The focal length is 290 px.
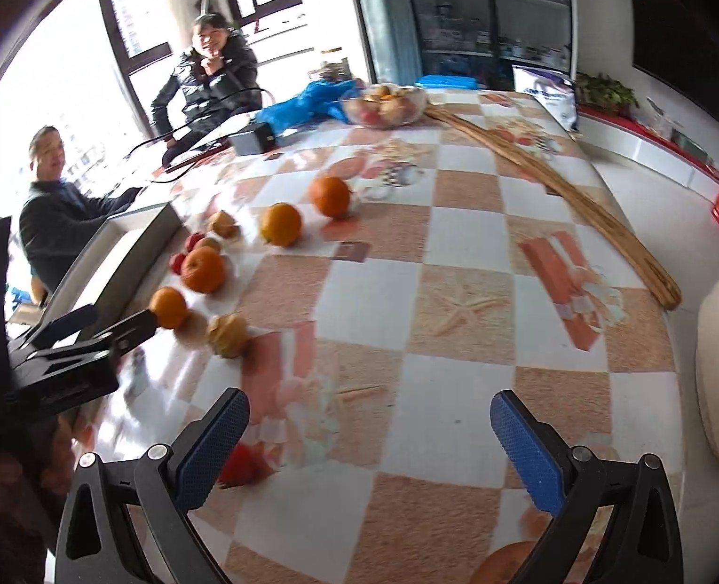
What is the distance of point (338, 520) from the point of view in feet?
0.349

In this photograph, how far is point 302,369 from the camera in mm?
161

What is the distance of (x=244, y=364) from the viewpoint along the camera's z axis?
170 millimetres

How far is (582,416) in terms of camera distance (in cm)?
10.9

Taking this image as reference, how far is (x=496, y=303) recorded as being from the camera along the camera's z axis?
6.42 inches

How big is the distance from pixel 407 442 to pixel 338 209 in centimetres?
17.8

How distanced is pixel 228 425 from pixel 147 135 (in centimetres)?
242.7

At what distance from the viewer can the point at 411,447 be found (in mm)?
124

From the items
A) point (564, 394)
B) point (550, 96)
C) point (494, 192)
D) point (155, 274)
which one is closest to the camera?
point (564, 394)

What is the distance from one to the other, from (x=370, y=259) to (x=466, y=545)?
0.608ft

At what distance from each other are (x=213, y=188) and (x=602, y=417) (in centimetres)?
46.3

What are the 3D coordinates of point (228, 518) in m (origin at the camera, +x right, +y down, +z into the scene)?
(-0.073, 0.122, 0.110)

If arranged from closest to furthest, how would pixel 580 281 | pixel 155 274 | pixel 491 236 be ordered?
pixel 580 281, pixel 491 236, pixel 155 274

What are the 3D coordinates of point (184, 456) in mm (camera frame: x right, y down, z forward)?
(-50, 46, 62)

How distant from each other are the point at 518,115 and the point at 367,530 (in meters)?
0.513

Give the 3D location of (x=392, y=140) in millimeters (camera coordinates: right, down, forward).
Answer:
(40, -190, 326)

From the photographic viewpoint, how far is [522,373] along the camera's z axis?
0.134 meters

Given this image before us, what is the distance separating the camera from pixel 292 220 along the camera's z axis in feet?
0.712

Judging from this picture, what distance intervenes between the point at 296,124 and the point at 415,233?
0.359 m

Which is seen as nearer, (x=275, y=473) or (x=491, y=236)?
(x=275, y=473)

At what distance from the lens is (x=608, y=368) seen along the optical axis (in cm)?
11.9

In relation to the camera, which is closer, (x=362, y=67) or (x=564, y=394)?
(x=564, y=394)

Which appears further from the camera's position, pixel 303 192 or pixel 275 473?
pixel 303 192
